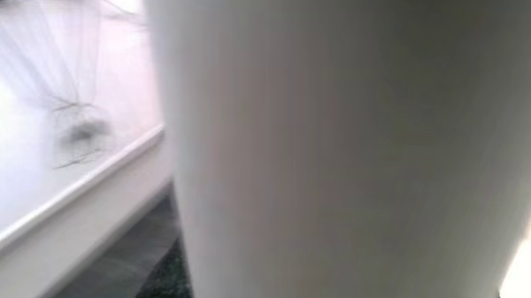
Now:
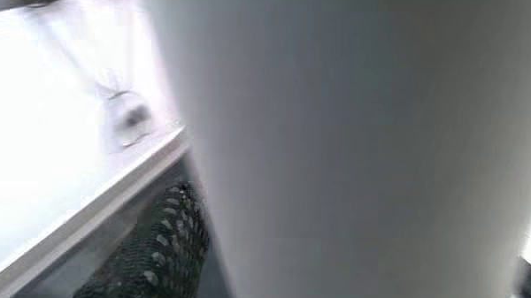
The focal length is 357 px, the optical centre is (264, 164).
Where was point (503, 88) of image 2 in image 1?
out of view
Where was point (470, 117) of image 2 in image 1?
out of view
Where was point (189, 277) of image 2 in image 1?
on the gripper
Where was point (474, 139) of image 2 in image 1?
out of view
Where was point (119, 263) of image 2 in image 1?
on the gripper
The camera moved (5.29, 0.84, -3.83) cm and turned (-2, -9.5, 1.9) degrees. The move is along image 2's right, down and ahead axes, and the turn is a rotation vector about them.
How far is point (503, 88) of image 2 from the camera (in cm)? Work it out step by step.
In image 1: out of view, so can't triangulate
Depth ≈ 4.0 cm
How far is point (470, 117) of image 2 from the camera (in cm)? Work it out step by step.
In image 1: out of view, so can't triangulate
Depth ≈ 4.1 cm
